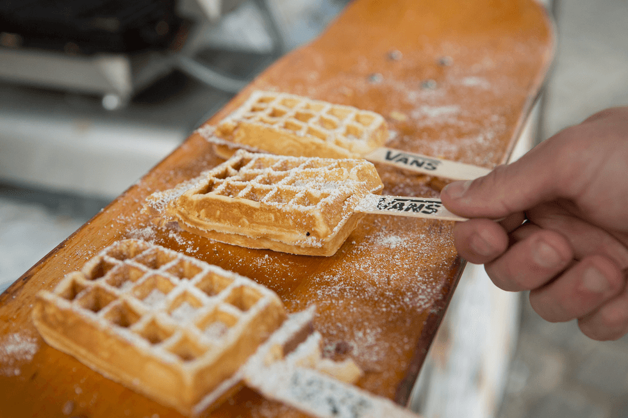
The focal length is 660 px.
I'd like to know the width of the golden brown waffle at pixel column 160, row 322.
6.6cm.
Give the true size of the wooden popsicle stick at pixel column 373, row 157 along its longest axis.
18.5cm.
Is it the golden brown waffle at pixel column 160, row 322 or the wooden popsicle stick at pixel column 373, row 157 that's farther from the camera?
The wooden popsicle stick.
